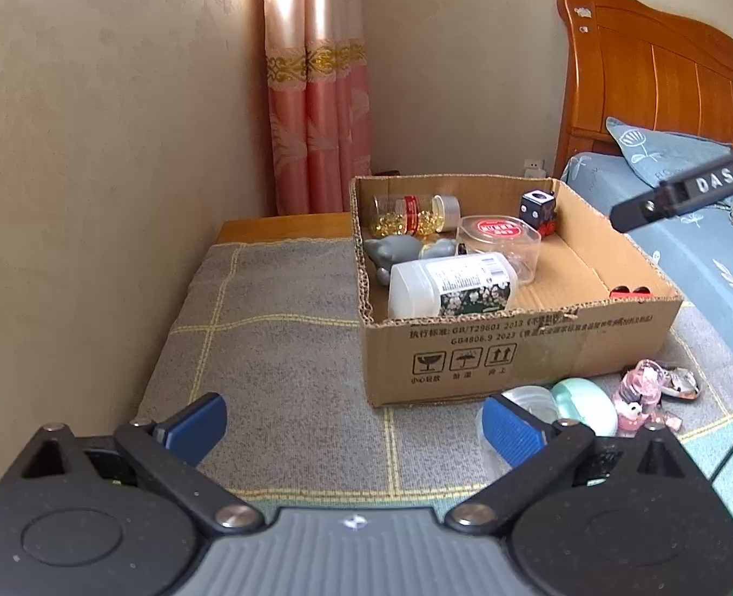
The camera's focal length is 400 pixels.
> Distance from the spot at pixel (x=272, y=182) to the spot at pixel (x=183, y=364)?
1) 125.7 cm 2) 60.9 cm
2
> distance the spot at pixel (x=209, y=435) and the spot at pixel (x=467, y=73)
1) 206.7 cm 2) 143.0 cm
2
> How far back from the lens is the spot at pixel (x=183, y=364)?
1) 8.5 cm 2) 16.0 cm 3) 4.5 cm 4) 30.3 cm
4
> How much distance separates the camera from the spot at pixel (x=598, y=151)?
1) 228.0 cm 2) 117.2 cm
2
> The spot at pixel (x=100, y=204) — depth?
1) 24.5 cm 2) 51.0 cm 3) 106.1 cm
1
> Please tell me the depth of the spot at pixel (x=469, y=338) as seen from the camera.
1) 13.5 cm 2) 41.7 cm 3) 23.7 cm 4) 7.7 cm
3
